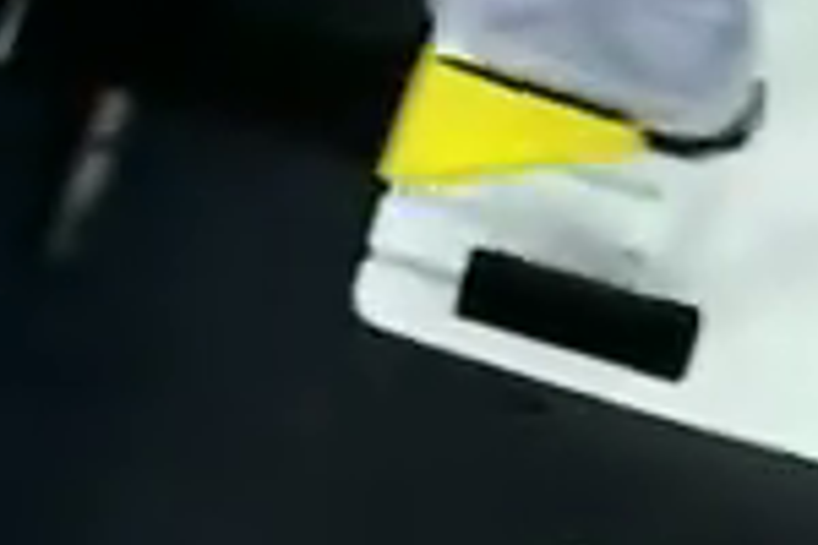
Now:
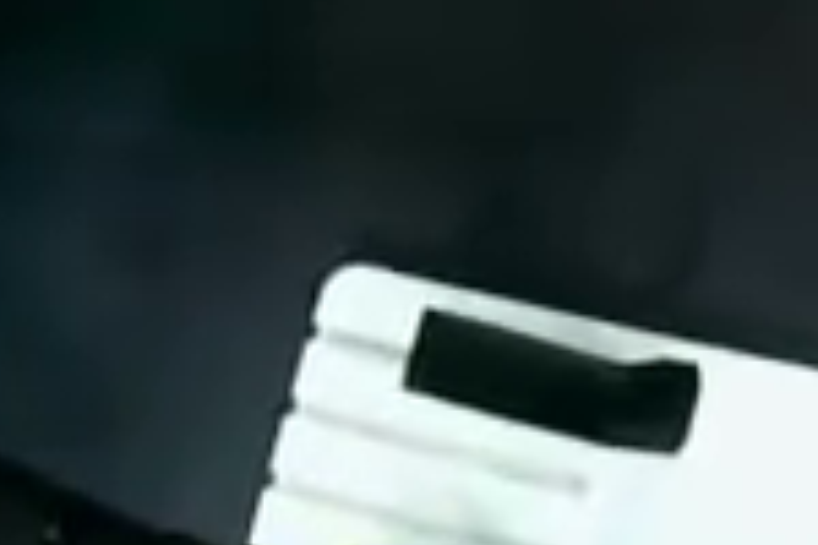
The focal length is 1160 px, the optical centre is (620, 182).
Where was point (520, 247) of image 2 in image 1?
out of view
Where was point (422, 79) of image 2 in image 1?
out of view
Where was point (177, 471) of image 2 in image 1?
[354, 12]
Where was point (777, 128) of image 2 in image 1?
out of view
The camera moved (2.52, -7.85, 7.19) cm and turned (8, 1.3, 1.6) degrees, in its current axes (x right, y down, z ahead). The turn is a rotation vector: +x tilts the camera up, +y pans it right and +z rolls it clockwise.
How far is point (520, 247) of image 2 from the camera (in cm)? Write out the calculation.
Match in image 1: out of view, so can't triangulate
Estimated depth: about 29.4 cm
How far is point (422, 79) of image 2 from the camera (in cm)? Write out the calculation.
Match in image 1: out of view, so can't triangulate
Estimated depth: about 31.3 cm
